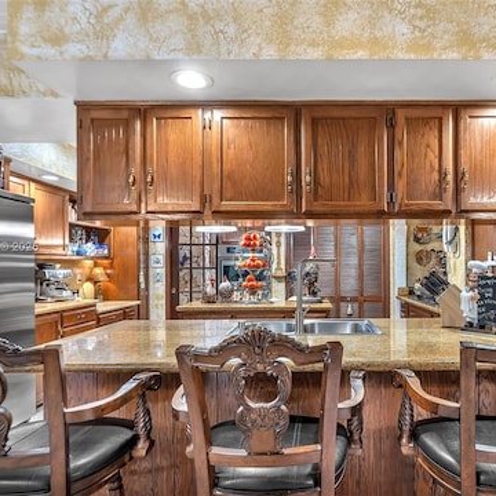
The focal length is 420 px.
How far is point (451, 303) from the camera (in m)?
2.255
